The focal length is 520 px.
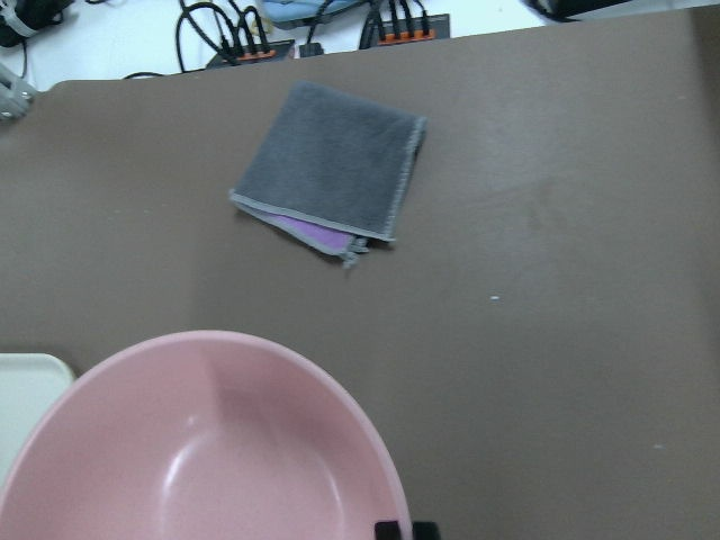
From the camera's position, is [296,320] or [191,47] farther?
[191,47]

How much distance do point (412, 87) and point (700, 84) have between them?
0.212m

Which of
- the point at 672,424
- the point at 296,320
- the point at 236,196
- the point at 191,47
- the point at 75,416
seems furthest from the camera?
the point at 191,47

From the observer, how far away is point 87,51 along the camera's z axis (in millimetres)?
660

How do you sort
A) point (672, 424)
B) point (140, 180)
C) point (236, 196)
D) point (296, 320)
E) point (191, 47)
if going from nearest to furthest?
point (672, 424), point (296, 320), point (236, 196), point (140, 180), point (191, 47)

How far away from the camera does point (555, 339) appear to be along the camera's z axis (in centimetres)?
34.3

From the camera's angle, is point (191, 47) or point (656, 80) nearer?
point (656, 80)

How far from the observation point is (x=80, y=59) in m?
0.658

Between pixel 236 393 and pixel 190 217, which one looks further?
pixel 190 217

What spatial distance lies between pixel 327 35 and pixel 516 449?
0.482m

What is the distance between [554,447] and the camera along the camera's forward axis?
323 millimetres

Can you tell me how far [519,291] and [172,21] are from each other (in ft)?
1.810

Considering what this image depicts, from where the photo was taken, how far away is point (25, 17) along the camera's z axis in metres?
0.661

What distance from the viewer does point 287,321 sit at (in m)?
0.383

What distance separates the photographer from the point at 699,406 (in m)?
0.314

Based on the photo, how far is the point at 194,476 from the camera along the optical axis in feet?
0.715

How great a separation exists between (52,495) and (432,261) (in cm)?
26.3

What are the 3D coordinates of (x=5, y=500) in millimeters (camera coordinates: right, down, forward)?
(-123, 80, 179)

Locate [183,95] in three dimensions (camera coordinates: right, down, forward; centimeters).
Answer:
(-16.0, -15.7, 47.0)

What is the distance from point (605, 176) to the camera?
37.1 centimetres

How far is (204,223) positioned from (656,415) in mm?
350

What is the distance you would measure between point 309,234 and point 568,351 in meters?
0.199

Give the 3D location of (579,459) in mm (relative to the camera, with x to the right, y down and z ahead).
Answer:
(133, 117, 318)
